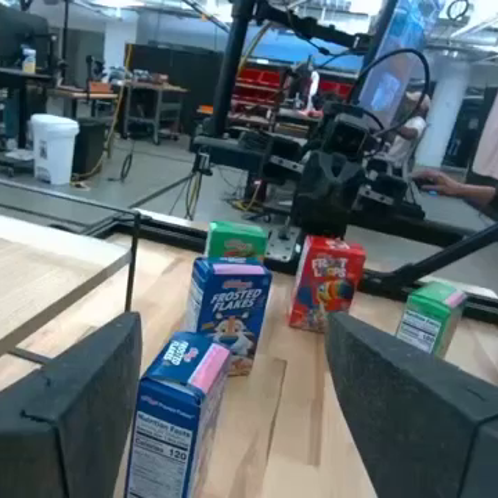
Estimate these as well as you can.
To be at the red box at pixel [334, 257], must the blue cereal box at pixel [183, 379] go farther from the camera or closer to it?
Farther
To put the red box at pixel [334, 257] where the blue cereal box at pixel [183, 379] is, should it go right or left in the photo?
Left
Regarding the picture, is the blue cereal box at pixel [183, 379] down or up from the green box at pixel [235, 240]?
Down
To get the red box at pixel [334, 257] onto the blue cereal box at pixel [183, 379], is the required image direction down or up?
Down
